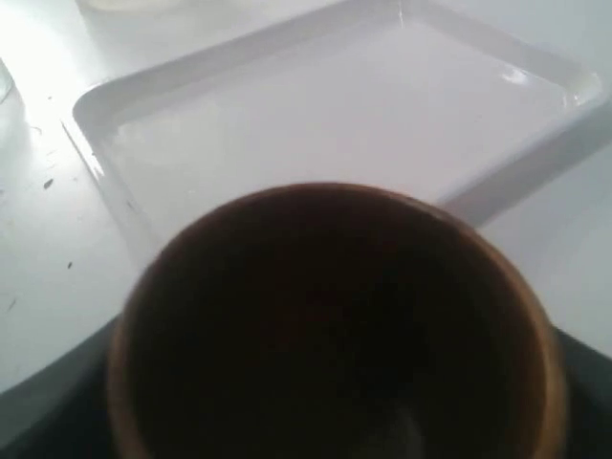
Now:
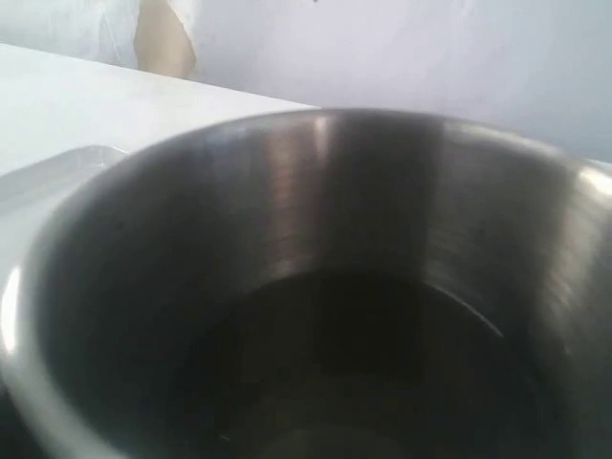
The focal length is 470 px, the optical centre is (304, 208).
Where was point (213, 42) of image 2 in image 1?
out of view
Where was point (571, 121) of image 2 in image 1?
out of view
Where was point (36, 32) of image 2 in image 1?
out of view
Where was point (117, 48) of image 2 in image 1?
out of view
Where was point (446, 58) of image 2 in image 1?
out of view
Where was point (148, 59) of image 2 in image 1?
out of view
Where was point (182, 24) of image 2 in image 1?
out of view
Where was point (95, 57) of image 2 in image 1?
out of view
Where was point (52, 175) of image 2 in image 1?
[340, 26]
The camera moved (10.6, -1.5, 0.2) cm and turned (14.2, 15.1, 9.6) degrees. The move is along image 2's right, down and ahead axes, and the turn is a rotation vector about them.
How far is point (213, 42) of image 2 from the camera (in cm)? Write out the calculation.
Match in image 1: out of view, so can't triangulate
Depth by eye ≈ 59.0 cm
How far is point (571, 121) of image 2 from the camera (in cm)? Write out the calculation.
Match in image 1: out of view, so can't triangulate
Depth by eye ≈ 43.6 cm
